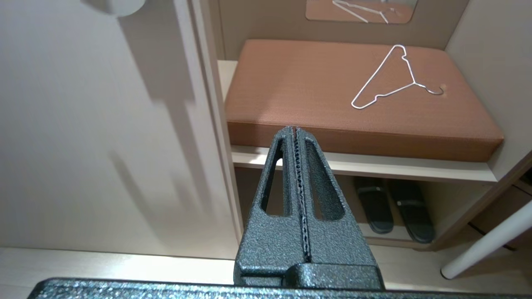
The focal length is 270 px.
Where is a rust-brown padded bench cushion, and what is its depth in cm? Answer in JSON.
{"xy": [311, 83], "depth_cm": 76.3}
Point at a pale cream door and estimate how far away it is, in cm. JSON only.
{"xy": [83, 145], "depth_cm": 53.4}
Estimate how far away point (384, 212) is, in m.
0.94
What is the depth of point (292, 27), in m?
0.92
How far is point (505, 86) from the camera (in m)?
0.66
